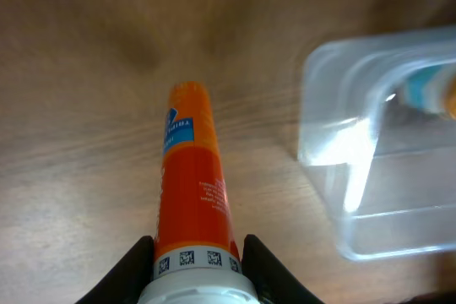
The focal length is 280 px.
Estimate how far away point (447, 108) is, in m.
0.21
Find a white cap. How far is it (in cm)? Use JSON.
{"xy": [196, 285], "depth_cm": 6.8}
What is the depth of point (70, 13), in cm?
18.7
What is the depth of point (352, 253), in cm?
32.6
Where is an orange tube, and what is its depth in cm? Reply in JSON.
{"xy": [196, 245], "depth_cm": 7.9}
